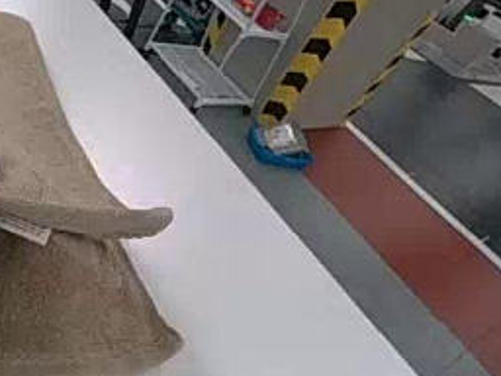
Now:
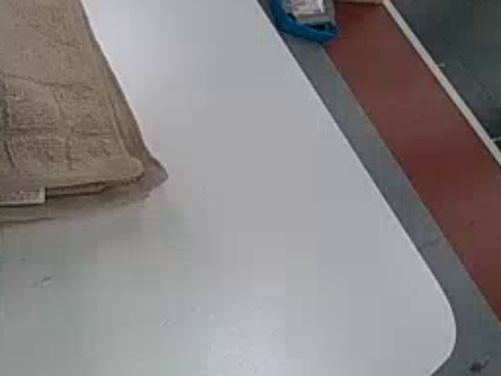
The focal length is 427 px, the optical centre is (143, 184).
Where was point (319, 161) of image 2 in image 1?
[354, 354]
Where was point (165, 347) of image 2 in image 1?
out of view
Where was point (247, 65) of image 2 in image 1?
[266, 263]
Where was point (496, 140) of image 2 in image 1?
[484, 239]
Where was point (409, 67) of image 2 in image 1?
[384, 180]
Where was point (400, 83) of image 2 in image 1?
[379, 196]
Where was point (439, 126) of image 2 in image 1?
[427, 233]
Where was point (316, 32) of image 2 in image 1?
[292, 160]
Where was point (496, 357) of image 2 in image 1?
out of view
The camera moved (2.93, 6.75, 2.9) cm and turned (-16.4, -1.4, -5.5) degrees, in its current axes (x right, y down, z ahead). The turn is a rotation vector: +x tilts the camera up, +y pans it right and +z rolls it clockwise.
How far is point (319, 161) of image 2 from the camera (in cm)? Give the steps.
Match in image 1: (354, 354)
Lens distortion: small
Without the rotation = (354, 354) rotated by (16.4, 1.4, 5.5) degrees = (340, 243)
Disparity in y = 243 - 161 = 82 px
Pixels from centre = 243 - 184 = 59 px
Depth = (focal length * move down - pixels from centre * move ahead) / disparity = (427 * 6.75 - 59 * 2.9) / 82 = (2882.25 - 171.1) / 82 = 2711.15 / 82 = 33.1 cm
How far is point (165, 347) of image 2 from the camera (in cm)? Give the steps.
Match in image 1: out of view, so can't triangulate
Estimated depth ≈ 20.8 cm
